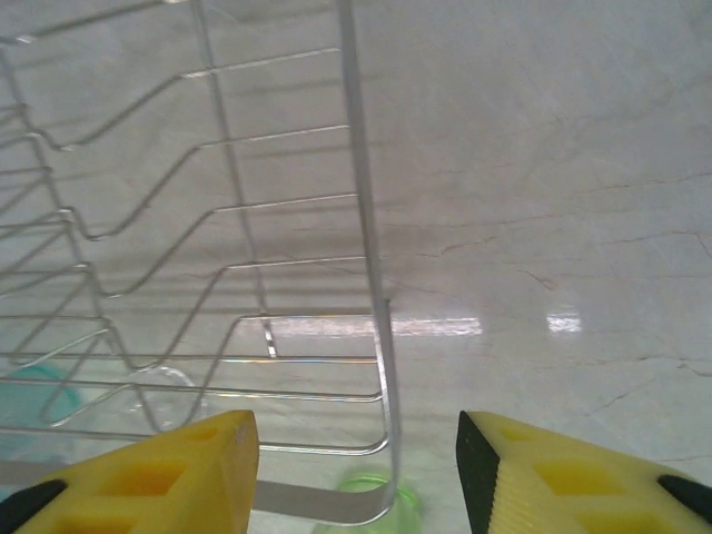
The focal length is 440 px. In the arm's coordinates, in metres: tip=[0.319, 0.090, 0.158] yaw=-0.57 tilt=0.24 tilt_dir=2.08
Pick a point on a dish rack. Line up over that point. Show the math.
Dish rack: at (60, 227)
Spot straight below the gripper: (414, 242)
Offset right in the picture ~ -0.223 m
Offset up in the picture ~ -0.002 m
Picture right, in the arm's axes = (cos(yaw), sin(yaw)) = (cos(-0.57), sin(-0.57)) = (0.842, -0.540)
Picture up, in the arm's axes = (-sin(yaw), cos(yaw)) = (0.540, 0.842)
Move = offset right * picture right + offset up * picture up = -0.223 * (0.842, -0.540) + (-0.002) * (0.540, 0.842) = (-0.189, 0.119) m
Goal = tip + move = (0.319, 0.090) + (-0.189, 0.119) = (0.130, 0.209) m
Distance to move = sqrt((-0.189)**2 + 0.119**2) = 0.223 m
Lined up before the move (within 0.02 m)? 0.223 >= 0.02, so no
